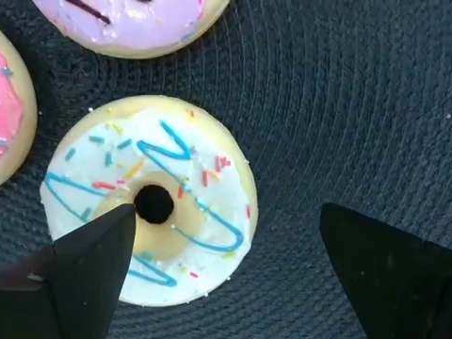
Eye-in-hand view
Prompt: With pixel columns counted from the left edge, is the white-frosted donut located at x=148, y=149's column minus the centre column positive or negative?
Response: Negative.

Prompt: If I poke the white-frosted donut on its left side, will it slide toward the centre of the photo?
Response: Yes.

